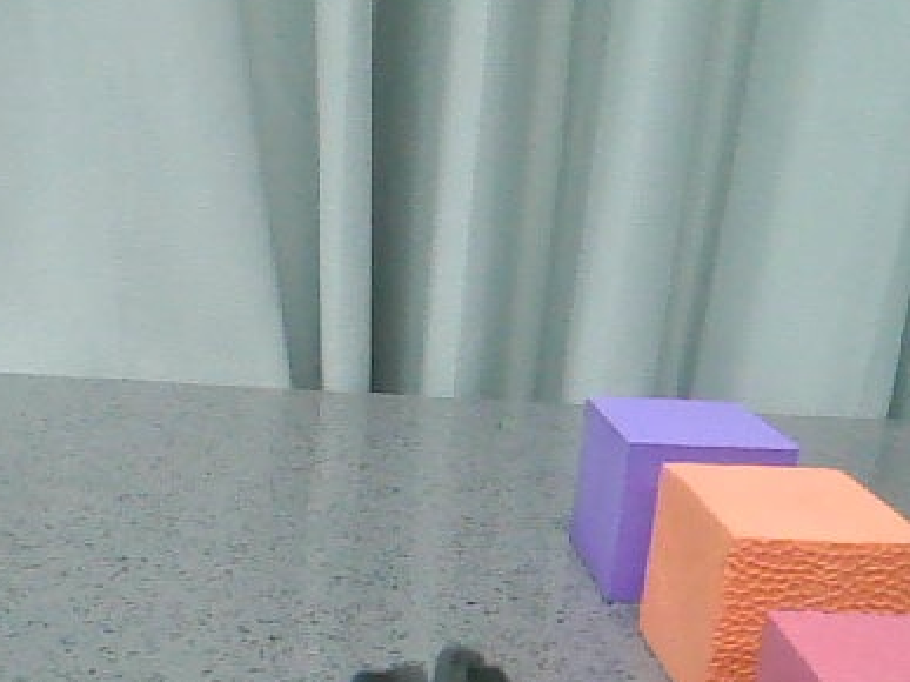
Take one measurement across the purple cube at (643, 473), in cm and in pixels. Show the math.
True span ~ 7.8 cm
Edge pixels: (571, 535), (726, 402)
Apparent span = sqrt((726 - 571)**2 + (535 - 402)**2) = 204 px
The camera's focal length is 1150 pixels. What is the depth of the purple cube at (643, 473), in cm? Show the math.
Distance from the camera = focal length * true span / apparent span = 1150 * 7.8 / 204 = 44.0 cm
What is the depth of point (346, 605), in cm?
39.0
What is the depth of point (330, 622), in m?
0.378
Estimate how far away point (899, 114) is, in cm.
62.5
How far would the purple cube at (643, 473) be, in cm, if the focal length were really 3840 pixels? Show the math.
Distance from the camera = focal length * true span / apparent span = 3840 * 7.8 / 204 = 146.8 cm
